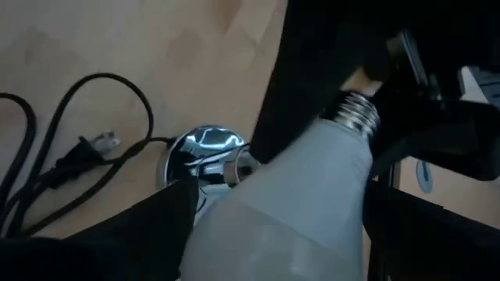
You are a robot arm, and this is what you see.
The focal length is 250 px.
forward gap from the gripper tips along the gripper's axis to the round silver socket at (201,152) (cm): 13.3
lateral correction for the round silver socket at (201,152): left
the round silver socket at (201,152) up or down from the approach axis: down
